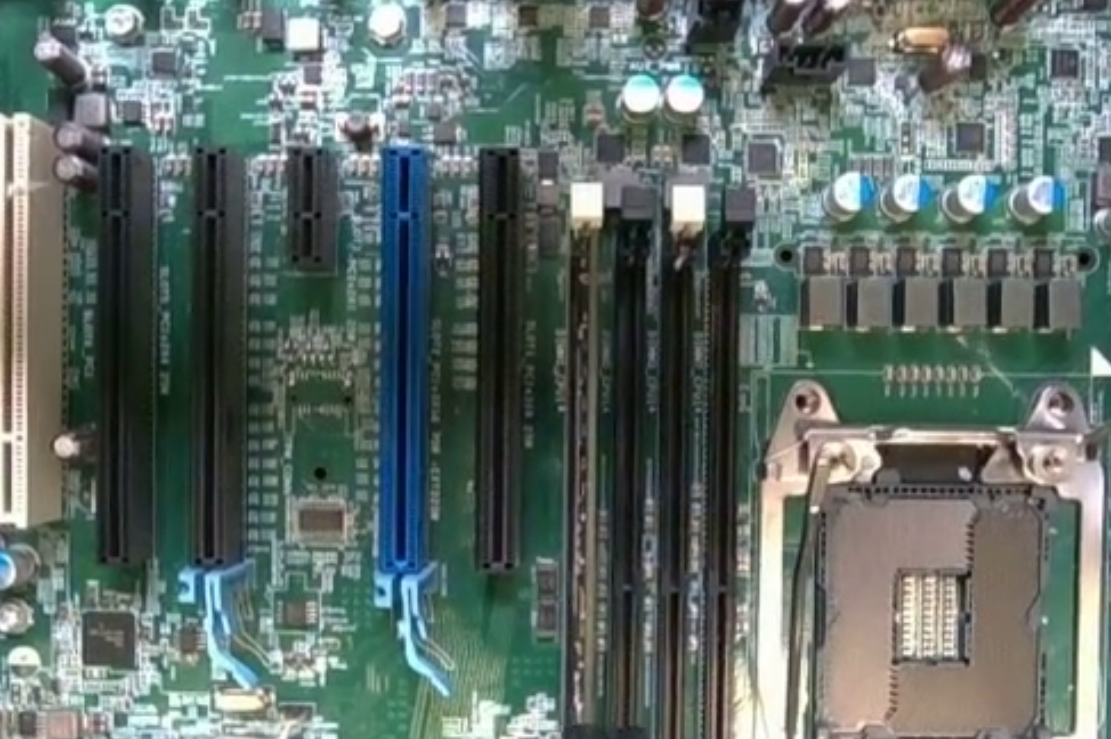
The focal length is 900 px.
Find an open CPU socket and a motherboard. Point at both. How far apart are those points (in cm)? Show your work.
Open CPU socket: at (929, 621), depth ≈ 19.9 cm
Motherboard: at (320, 450), depth ≈ 20.1 cm
Gap in the image plane ≈ 14.1 cm
Depth gap = 20.1 − 19.9 = 0.2 cm
Total distance = √(gap in the image plane² + depth gap²) = √(14.1² + 0.2²) = 14.1 cm
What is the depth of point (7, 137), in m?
0.184
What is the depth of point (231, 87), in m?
0.199
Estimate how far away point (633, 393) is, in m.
0.197
